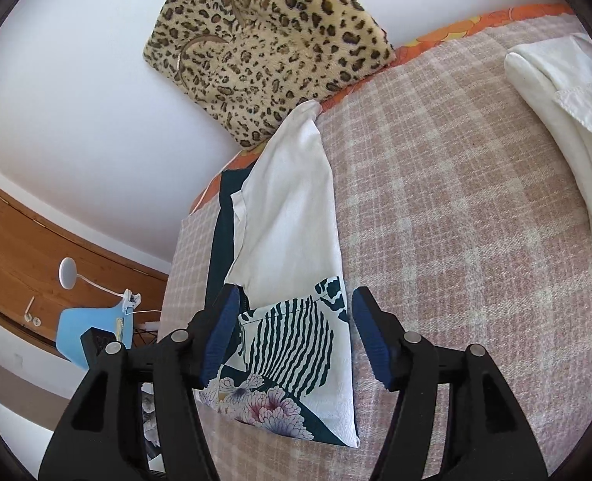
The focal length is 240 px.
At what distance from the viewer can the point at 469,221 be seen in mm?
136

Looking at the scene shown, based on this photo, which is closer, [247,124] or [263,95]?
[263,95]

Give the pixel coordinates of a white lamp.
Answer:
(68, 271)

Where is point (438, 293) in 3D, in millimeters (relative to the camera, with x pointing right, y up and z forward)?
(98, -37, 139)

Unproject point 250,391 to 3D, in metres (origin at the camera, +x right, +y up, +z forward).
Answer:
(-0.046, -0.153, 0.202)

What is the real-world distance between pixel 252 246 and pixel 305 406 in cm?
19.7

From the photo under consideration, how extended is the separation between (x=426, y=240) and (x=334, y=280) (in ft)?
0.26

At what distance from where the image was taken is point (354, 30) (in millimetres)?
225

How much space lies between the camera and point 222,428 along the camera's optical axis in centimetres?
20.8

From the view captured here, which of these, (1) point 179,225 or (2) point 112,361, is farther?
(1) point 179,225

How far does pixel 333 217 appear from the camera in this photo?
8.89 inches

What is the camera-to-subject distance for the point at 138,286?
56.52 inches

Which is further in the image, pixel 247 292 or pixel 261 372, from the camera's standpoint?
pixel 247 292

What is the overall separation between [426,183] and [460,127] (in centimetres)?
6.7

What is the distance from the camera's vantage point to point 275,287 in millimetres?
239

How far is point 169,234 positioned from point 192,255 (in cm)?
83.6

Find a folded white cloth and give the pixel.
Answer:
(554, 113)

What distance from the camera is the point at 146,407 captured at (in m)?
0.24

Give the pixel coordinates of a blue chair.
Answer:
(87, 326)

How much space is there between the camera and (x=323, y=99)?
0.33 metres
